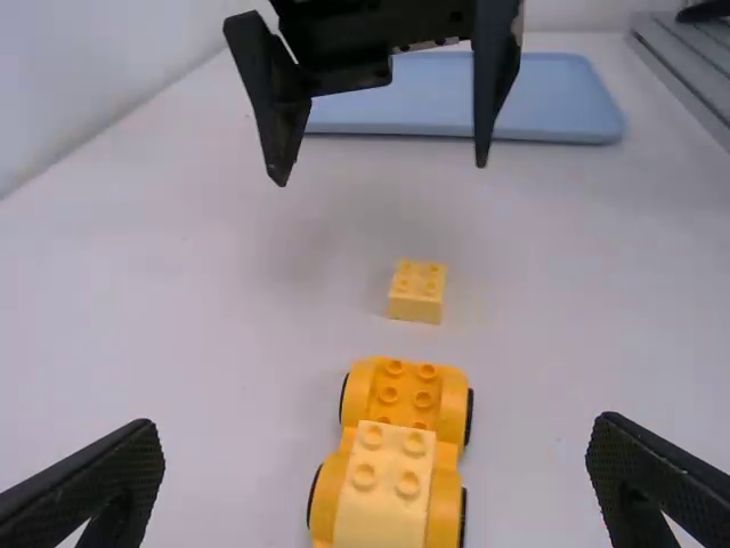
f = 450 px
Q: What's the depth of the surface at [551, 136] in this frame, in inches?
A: The depth is 17.4 in.
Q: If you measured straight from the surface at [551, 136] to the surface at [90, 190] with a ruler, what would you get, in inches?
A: Somewhere around 17.7 in.
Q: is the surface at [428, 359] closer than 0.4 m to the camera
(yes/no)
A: yes
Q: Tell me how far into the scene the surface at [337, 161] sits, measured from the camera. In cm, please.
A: Somewhere near 43.7 cm.
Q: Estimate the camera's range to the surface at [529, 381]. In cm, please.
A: About 23.9 cm.
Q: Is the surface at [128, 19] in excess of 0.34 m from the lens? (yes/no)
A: yes
